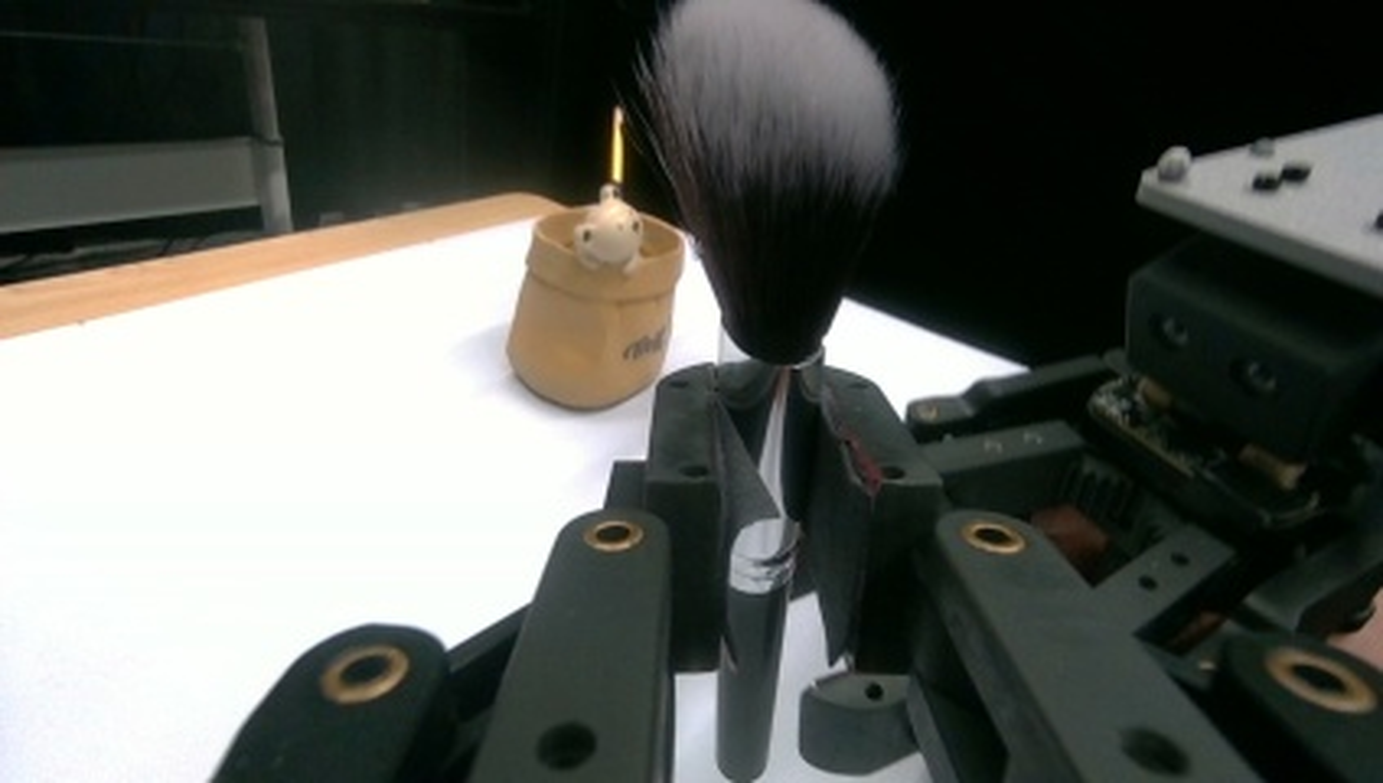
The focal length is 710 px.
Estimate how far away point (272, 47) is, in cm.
156.1
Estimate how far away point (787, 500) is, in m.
0.10
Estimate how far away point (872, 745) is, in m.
0.12
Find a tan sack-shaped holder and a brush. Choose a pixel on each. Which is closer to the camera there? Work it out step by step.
Tan sack-shaped holder: at (592, 311), depth ≈ 31.9 cm
Brush: at (764, 112), depth ≈ 7.5 cm
Compare the depths: 7.5 < 31.9
Answer: brush
